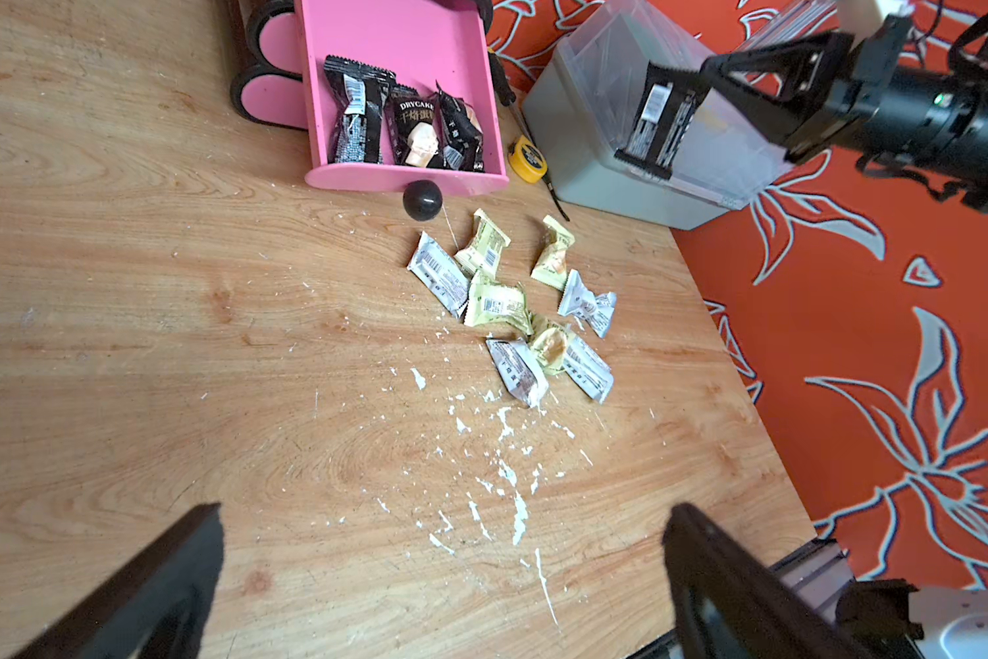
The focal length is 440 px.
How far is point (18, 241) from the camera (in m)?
0.26
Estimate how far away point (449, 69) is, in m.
0.39
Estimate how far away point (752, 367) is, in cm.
75.4
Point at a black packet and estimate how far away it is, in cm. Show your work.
Location: (363, 83)
Edge pixels: (358, 161), (359, 62)
Apparent size = sqrt((359 - 358)^2 + (161 - 62)^2) = 99 px
True size: about 6.9 cm
Distance = focal length * true size / apparent size = 440 * 6.9 / 99 = 30.7 cm
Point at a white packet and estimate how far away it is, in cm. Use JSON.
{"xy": [517, 363], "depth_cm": 42.9}
